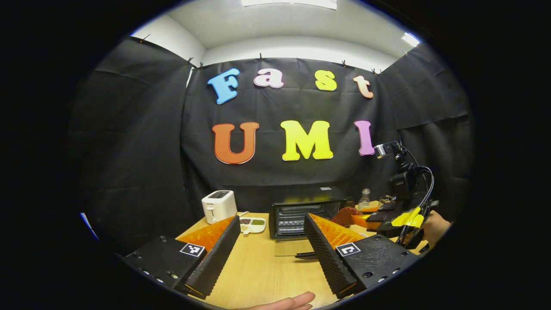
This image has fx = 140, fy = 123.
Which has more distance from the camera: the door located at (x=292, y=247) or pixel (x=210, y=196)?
pixel (x=210, y=196)
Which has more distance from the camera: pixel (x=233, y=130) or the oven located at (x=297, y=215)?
pixel (x=233, y=130)
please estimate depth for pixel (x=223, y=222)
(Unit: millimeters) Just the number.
117
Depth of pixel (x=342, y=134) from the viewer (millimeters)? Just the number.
836
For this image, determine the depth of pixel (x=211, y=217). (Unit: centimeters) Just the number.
53.7
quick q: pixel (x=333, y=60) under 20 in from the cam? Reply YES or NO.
NO
